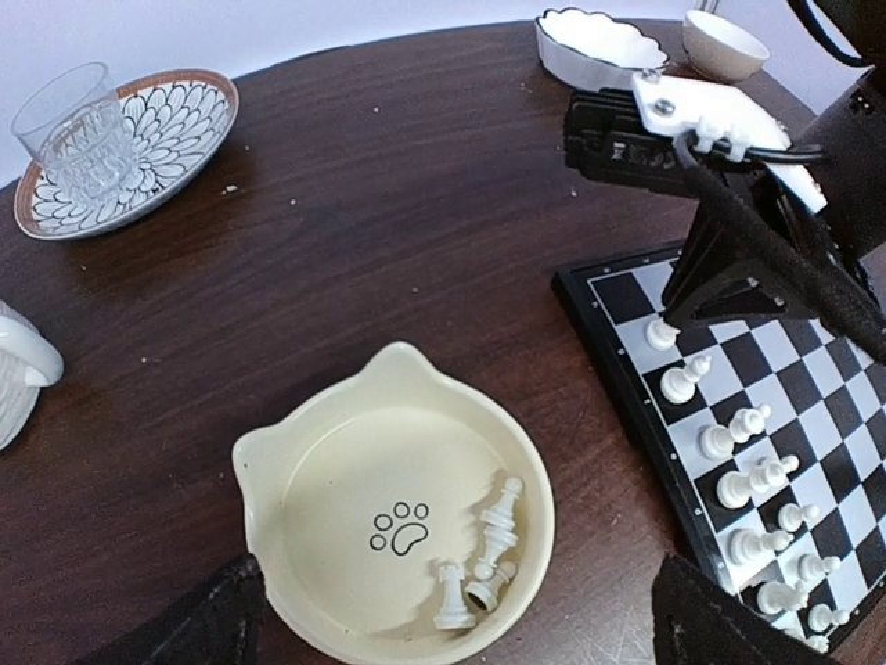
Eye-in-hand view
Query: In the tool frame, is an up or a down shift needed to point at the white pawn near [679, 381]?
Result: down
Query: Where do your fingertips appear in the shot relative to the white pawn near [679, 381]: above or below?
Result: below
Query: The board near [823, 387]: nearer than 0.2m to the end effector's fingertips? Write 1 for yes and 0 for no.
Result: 0
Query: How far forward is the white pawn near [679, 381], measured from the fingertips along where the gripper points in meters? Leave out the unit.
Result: 0.137
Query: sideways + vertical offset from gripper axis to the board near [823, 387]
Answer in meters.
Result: right by 0.241; down by 0.039
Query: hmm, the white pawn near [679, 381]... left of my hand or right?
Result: right
